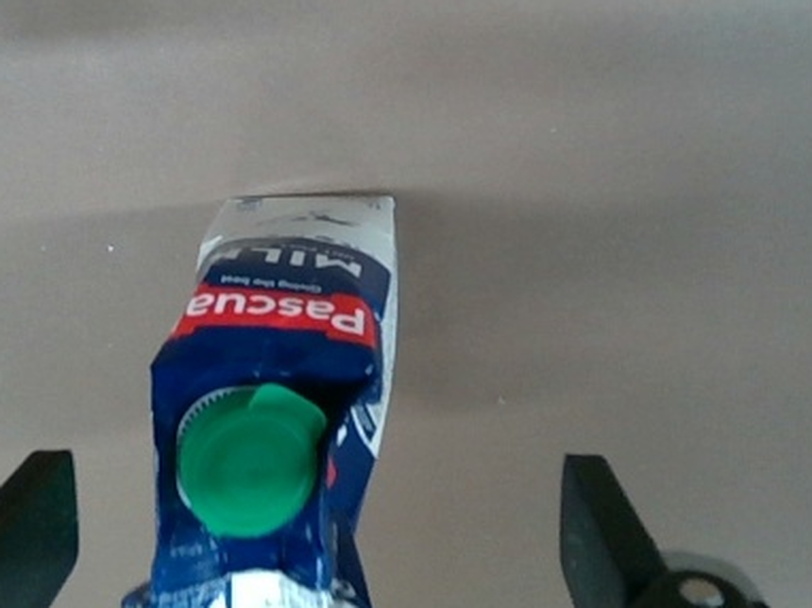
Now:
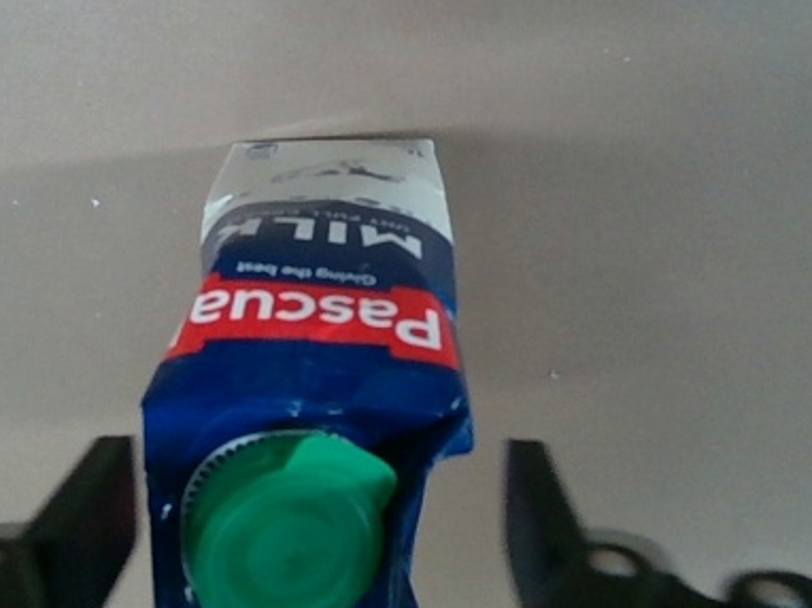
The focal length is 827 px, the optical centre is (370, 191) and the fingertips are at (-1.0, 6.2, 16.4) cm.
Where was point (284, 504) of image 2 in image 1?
[246, 433]
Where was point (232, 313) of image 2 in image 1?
[216, 309]
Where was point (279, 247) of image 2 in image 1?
[253, 267]
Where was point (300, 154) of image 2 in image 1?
[280, 206]
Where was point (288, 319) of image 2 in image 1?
[255, 313]
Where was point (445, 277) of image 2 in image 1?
[377, 291]
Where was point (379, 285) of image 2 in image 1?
[323, 292]
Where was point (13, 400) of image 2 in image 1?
[33, 419]
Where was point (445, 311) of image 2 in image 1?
[371, 311]
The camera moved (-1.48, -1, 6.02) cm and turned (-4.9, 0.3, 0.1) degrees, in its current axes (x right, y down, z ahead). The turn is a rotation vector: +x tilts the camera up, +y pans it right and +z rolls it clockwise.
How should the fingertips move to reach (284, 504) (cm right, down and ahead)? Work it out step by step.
Same point in image 1: (246, 433)
Lens distortion: small
Corrected for the turn = (246, 433) rotated by (4.9, -0.3, -0.1) degrees = (245, 358)
Parallax in y = 358 - 504 = -146 px
Pixels from centre = 358 - 191 = 167 px
Depth = (focal length · move down - pixels from centre · move ahead) / parallax = (827 · (-1) - 167 · 6.02) / (-146) = (-827 - 1005.34) / (-146) = -1832.34 / (-146) = 12.6 cm
Right of the camera = (x - centre x) · depth / focal length = (284 - 370) · 12.6 / 827 = -1.3 cm
Down from the camera = (y - centre y) · depth / focal length = (504 - 191) · 12.6 / 827 = 4.8 cm
Offset = (right, down, depth) - fingertips = (-1.3, 4.8, 12.6) - (-1.0, 6.2, 16.4) = (-0.3, -1.4, -3.8) cm
Would the fingertips close on that exact spot? maybe
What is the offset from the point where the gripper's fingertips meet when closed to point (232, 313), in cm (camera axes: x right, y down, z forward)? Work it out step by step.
Same point in image 1: (216, 309)
Lens distortion: small
Corrected for the turn = (216, 309) rotated by (4.9, -0.3, -0.1) degrees = (213, 238)
Parallax in y = 238 - 313 = -75 px
Pixels from centre = 238 - 191 = 47 px
Depth = (focal length · move down - pixels from centre · move ahead) / parallax = (827 · (-1) - 47 · 6.02) / (-75) = (-827 - 282.94) / (-75) = -1109.94 / (-75) = 14.8 cm
Right of the camera = (x - centre x) · depth / focal length = (232 - 370) · 14.8 / 827 = -2.5 cm
Down from the camera = (y - centre y) · depth / focal length = (313 - 191) · 14.8 / 827 = 2.2 cm
Offset = (right, down, depth) - fingertips = (-2.5, 2.2, 14.8) - (-1.0, 6.2, 16.4) = (-1.5, -4.0, -1.6) cm
Would the fingertips close on that exact spot? no
